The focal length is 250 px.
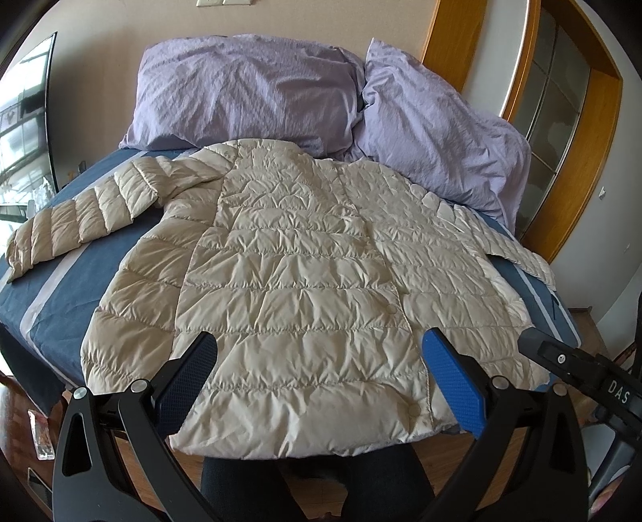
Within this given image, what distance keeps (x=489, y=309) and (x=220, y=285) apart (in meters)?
0.32

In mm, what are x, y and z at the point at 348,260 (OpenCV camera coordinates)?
(31, -1, 259)

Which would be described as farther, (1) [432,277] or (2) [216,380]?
(1) [432,277]

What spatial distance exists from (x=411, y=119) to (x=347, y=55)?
0.23 m

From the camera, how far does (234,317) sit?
0.18 m

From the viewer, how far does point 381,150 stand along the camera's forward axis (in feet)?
1.79

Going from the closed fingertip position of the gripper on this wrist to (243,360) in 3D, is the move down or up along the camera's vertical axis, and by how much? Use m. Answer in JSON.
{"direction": "down", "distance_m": 0.036}

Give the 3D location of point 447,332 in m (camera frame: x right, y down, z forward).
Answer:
(0.129, 0.072, 0.216)

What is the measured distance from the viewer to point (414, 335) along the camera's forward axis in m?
0.21

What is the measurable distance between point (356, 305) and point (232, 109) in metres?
0.49

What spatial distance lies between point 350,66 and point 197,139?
416 mm

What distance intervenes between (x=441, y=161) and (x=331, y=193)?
0.34m

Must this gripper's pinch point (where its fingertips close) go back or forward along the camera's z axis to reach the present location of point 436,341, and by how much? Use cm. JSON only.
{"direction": "back", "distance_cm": 3.8}

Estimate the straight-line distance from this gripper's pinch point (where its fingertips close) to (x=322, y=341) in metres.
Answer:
0.06

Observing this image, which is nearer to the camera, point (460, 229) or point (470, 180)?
point (460, 229)

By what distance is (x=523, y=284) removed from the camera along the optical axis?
1.262 feet

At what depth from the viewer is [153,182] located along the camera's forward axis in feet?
0.90

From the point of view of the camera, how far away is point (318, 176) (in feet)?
1.44

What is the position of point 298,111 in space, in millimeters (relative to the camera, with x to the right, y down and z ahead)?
(-45, -335, 477)

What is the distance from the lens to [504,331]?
0.781 feet

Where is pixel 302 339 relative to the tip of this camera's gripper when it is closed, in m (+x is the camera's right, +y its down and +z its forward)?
(-0.012, 0.025, 0.051)

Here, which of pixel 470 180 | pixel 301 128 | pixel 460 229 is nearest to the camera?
pixel 460 229

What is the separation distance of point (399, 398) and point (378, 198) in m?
0.36

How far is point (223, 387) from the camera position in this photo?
14.4cm

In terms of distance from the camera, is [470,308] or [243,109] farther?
[243,109]

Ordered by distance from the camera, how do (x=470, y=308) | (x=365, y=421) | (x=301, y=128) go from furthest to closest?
(x=301, y=128) > (x=470, y=308) > (x=365, y=421)

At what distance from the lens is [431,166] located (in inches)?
21.34
